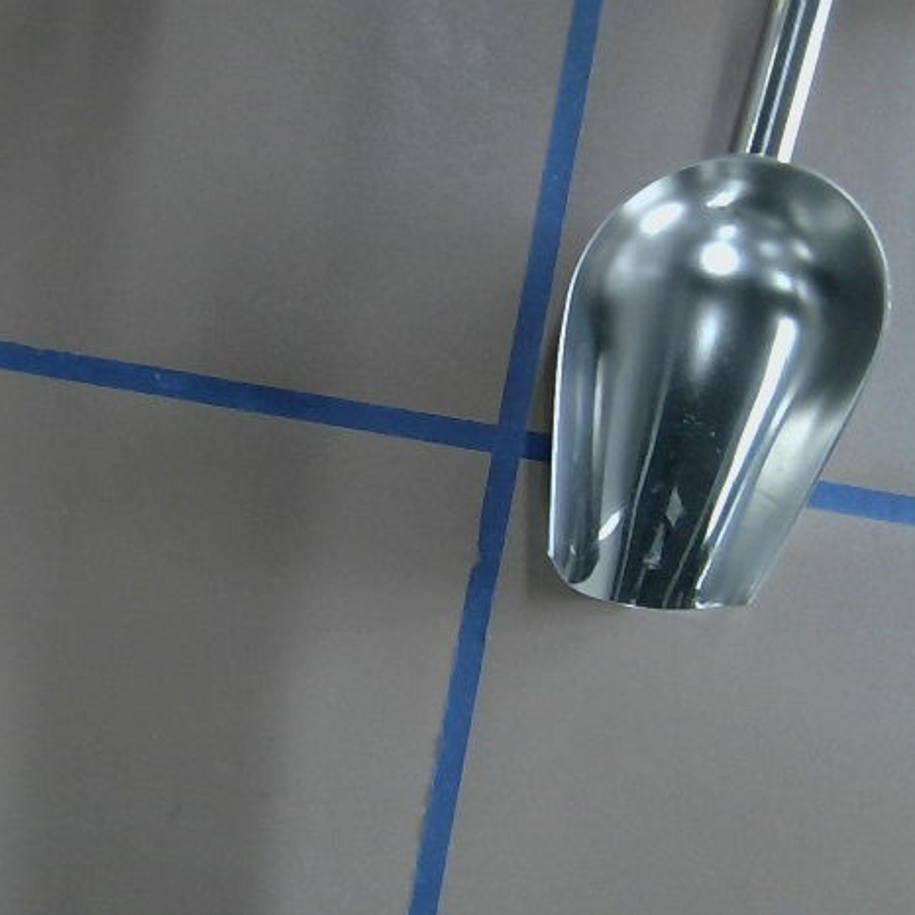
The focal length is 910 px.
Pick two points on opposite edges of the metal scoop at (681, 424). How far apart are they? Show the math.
Actual size ≈ 18.5 cm
Edge pixels: (614, 600), (804, 105)
Size in pixels = √((804 − 614)² + (600 − 105)²) = 530 px
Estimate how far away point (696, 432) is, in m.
0.29
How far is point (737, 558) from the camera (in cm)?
29.5
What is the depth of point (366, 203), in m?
0.32
